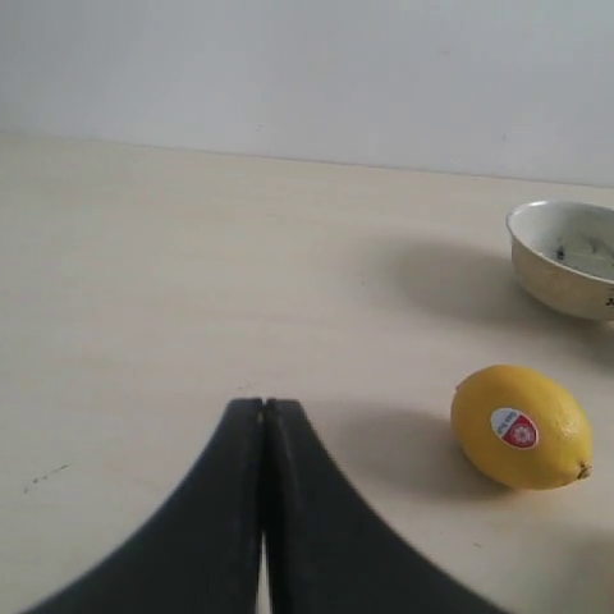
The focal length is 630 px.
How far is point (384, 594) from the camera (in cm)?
6.1
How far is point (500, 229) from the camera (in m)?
0.579
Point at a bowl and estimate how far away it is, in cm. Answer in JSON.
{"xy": [591, 261], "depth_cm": 51.4}
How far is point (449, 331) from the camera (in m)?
0.444
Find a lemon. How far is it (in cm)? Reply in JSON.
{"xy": [519, 427], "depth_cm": 30.3}
